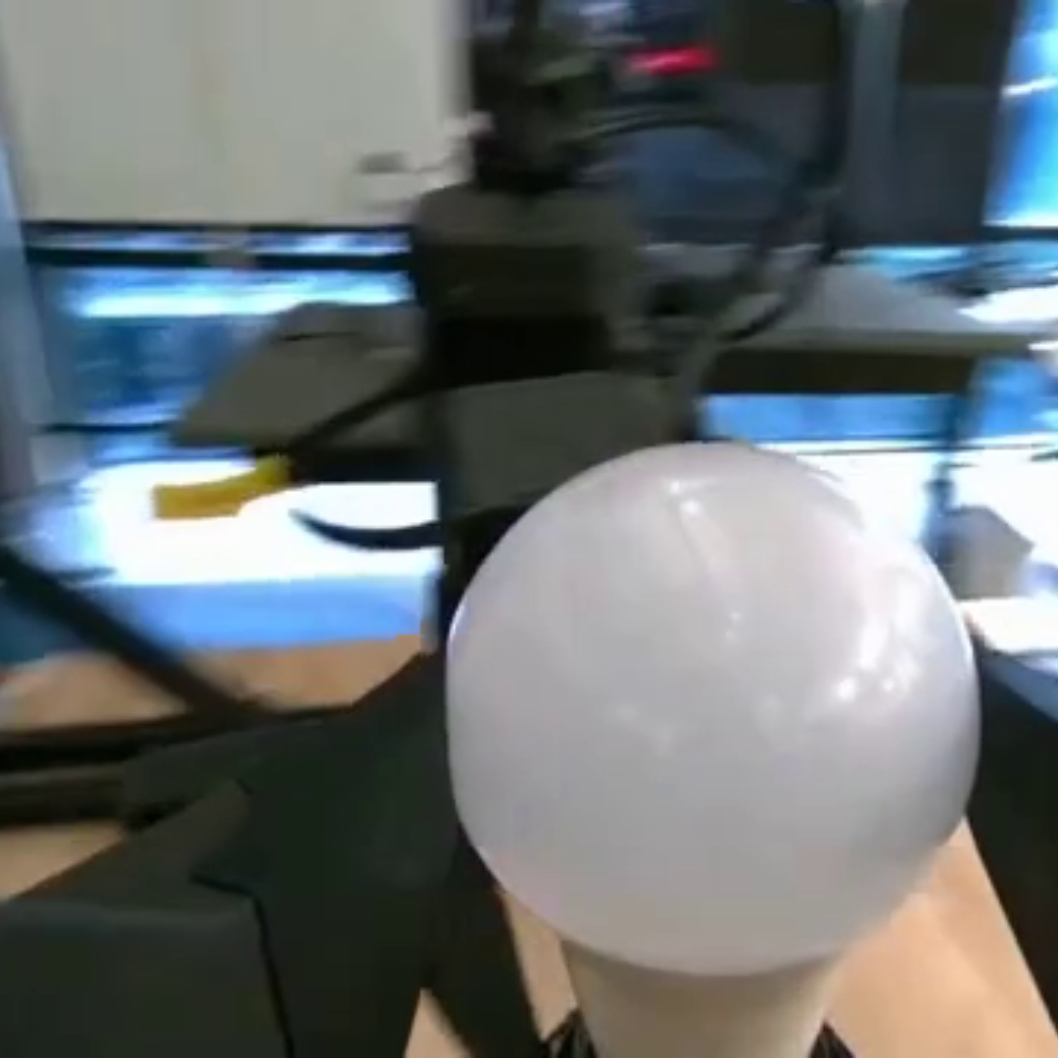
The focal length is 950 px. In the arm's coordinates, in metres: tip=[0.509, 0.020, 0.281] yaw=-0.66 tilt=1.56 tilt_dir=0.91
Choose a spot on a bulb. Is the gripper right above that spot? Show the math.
Bulb: pixel (715, 718)
Where the gripper would land: (718, 693)
Offset right in the picture ≈ -0.002 m
Offset up in the picture ≈ -0.019 m
Picture right, in the arm's axes = (cos(yaw), sin(yaw)) = (cos(-0.66), sin(-0.66)) = (0.790, -0.613)
Picture up, in the arm's axes = (-sin(yaw), cos(yaw)) = (0.613, 0.790)
Move = offset right × picture right + offset up × picture up = -0.002 × (0.790, -0.613) + (-0.019) × (0.613, 0.790) = (-0.013, -0.014) m
Goal = tip + move = (0.509, 0.020) + (-0.013, -0.014) = (0.496, 0.006) m
Distance to move = √((-0.013)² + (-0.014)²) = 0.019 m
Lined up (within 0.02 m)? 0.019 < 0.02, so yes
